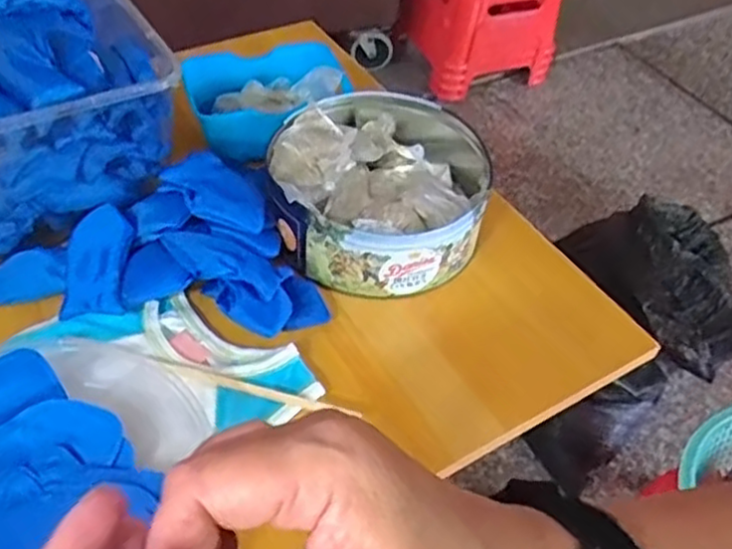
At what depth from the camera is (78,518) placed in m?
0.232

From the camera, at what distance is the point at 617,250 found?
931mm

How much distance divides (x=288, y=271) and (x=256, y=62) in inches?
9.68

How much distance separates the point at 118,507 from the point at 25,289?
1.199ft

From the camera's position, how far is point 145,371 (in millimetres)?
501

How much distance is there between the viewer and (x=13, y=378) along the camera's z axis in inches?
18.42

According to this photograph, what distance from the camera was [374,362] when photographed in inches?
20.98

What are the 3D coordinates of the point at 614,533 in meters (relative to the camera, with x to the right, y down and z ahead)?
(0.085, 0.089, 0.241)

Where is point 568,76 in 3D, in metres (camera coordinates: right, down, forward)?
(0.466, -0.457, 1.613)

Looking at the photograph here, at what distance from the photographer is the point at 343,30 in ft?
4.733

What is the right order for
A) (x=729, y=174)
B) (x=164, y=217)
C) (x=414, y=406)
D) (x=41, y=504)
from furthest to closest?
(x=729, y=174) > (x=164, y=217) > (x=414, y=406) > (x=41, y=504)

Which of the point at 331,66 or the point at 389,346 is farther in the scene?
the point at 331,66

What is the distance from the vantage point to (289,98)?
0.683 m

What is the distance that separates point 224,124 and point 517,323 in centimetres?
31.6

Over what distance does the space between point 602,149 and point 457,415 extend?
1116 mm

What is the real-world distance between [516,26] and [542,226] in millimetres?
440

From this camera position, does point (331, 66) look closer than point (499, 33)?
Yes

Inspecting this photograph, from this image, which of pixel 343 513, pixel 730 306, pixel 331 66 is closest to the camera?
pixel 343 513

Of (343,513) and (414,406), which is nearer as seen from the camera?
(343,513)

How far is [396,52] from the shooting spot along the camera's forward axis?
1.516 m

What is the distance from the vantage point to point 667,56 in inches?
65.74

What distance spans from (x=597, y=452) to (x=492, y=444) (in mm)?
563

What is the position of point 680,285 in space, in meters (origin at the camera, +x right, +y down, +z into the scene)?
(0.400, 0.015, 0.890)
